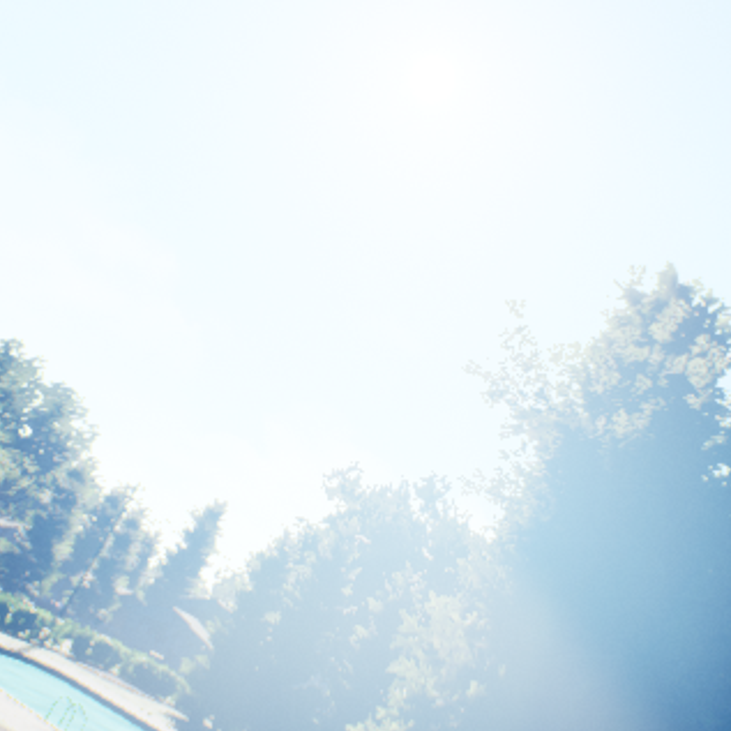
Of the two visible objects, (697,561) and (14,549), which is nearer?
(697,561)

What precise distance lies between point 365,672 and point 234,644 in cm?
937

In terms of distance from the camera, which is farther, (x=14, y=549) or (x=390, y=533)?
(x=14, y=549)

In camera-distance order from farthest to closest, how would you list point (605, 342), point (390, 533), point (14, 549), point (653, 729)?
point (14, 549), point (390, 533), point (605, 342), point (653, 729)

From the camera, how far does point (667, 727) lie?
72.6ft

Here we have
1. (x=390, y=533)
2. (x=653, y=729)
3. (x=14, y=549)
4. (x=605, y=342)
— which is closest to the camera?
(x=653, y=729)

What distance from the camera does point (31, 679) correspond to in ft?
124

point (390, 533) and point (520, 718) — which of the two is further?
point (390, 533)

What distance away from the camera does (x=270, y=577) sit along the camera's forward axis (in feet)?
149

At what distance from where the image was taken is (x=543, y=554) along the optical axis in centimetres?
2410

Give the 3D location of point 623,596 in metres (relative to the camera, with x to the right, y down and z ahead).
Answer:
(8.19, 7.37, 22.50)

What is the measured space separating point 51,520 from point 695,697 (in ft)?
218

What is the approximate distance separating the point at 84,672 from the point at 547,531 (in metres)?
30.5

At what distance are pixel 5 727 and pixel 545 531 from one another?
17.3 m

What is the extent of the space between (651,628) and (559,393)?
8.65 meters

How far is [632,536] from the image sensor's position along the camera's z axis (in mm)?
23064

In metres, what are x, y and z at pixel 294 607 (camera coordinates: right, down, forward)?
(-4.01, 14.28, 42.36)

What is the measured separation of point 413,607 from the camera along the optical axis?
135 feet

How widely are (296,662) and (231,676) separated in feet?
17.3

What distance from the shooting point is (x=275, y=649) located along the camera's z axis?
41.0m

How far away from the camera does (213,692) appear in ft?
140

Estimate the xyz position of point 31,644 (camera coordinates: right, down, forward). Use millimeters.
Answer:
(-19756, 16861, 44038)

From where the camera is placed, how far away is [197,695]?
43.7 m
